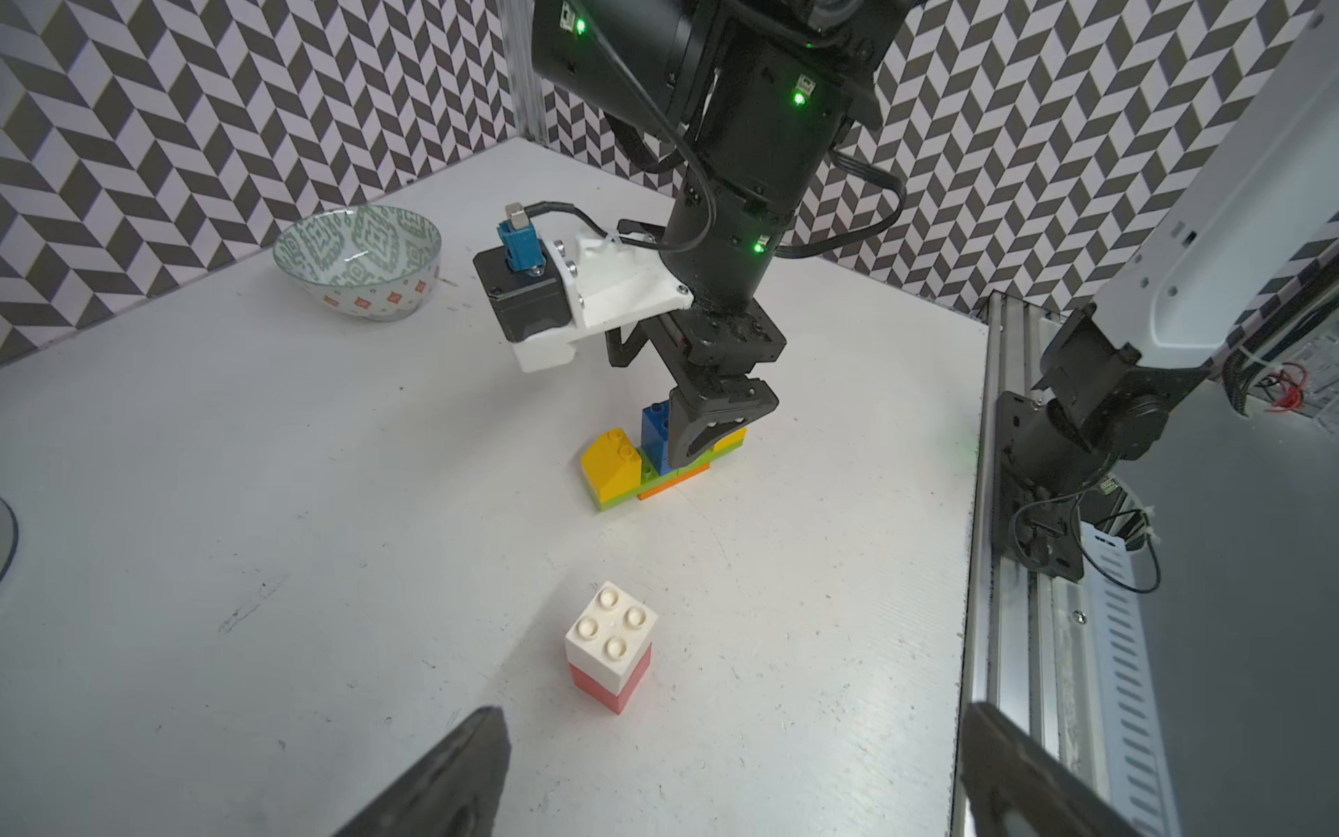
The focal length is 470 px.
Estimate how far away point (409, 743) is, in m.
0.24
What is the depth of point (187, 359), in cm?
35.8
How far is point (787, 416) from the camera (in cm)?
42.5
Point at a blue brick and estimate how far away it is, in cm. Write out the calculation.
Location: (653, 440)
Opposite edges: (654, 403), (655, 468)
Apparent span = sqrt((655 - 654)**2 + (468 - 403)**2) = 65 px
True span ~ 4.2 cm
Distance from the camera = focal length * true span / apparent span = 470 * 4.2 / 65 = 30.4 cm
